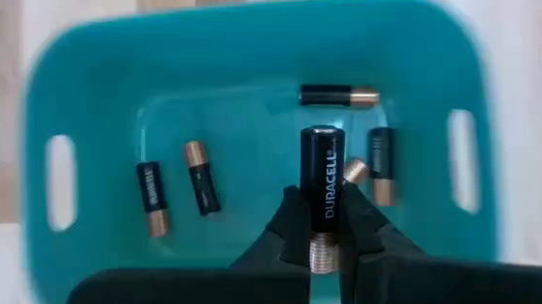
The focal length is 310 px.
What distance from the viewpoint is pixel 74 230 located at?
16.2 cm

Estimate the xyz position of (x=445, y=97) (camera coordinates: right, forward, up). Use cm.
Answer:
(8.8, 15.5, 2.7)

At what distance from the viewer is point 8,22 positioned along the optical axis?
0.24 m

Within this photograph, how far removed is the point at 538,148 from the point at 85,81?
275mm

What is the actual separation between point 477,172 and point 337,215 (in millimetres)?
90

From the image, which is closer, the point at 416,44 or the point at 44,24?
the point at 416,44

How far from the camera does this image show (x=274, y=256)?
6.2 centimetres

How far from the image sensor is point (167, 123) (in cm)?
21.7

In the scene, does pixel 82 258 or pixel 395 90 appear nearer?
pixel 82 258

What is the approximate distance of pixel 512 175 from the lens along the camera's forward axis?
0.660ft

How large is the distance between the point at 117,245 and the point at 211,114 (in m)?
0.10

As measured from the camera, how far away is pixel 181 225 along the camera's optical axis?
212 millimetres

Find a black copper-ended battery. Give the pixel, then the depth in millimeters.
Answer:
[323,195], 92 millimeters

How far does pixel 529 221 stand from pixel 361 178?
11.4cm

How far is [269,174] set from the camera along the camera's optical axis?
21.1cm

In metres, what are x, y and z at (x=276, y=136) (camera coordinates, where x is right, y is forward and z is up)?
(0.004, 0.212, 0.010)

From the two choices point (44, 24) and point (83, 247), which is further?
point (44, 24)

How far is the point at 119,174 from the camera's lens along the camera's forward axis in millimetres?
199
